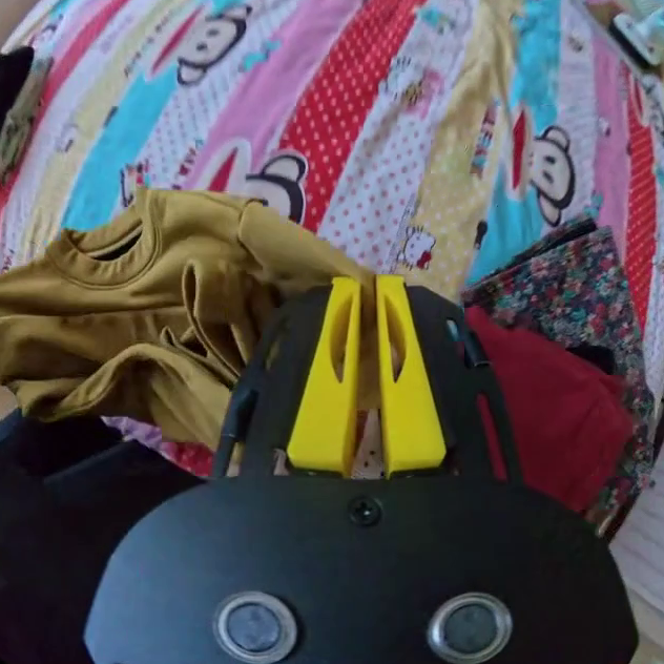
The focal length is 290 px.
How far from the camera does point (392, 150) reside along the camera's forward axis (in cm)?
34.8

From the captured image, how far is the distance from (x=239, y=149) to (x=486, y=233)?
1.227 ft

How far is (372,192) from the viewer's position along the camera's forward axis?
0.358 meters

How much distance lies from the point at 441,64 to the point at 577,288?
1.367ft

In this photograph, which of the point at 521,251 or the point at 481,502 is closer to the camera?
the point at 481,502

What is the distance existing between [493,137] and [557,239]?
0.186 metres

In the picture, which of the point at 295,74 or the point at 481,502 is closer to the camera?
the point at 481,502

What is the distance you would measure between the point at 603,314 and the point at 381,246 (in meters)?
0.380

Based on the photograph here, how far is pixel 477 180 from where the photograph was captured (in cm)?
34.6

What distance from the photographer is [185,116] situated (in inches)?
13.77

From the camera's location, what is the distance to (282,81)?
0.337 meters

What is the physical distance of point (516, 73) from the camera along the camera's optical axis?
31.2 cm

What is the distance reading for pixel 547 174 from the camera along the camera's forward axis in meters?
0.339

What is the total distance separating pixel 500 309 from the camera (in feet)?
1.165

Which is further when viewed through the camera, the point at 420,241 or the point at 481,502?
the point at 420,241

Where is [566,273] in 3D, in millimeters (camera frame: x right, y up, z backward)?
(343, 75, -338)

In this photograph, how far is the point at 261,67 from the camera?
0.333 metres

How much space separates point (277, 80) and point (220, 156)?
0.487 feet

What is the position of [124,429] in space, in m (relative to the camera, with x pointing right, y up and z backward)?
(-0.351, -0.174, -0.426)

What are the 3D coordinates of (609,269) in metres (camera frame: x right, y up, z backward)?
(0.446, 0.084, -0.332)

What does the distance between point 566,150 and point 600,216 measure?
13.1 cm
